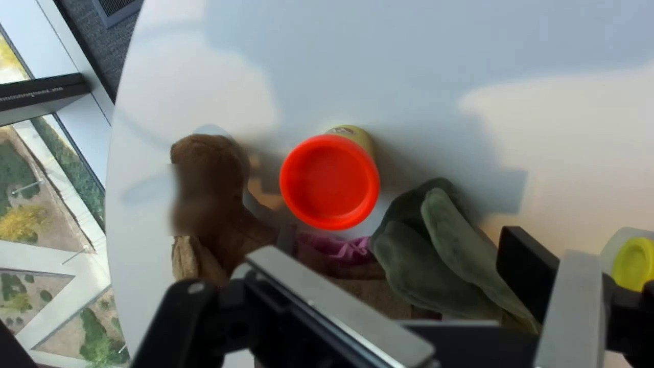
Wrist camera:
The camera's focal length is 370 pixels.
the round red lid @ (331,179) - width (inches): 2.0
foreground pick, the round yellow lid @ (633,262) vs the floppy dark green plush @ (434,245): floppy dark green plush
